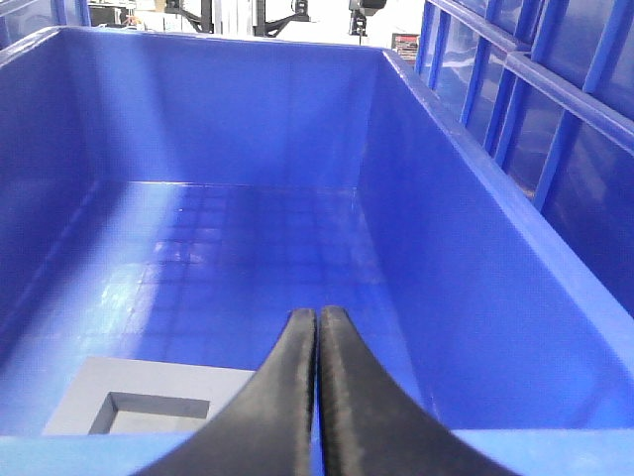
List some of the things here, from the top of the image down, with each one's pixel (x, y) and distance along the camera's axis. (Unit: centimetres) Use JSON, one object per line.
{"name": "blue plastic bin", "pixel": [546, 88], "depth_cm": 47.6}
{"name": "blue plastic bin", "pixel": [163, 197], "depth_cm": 54.7}

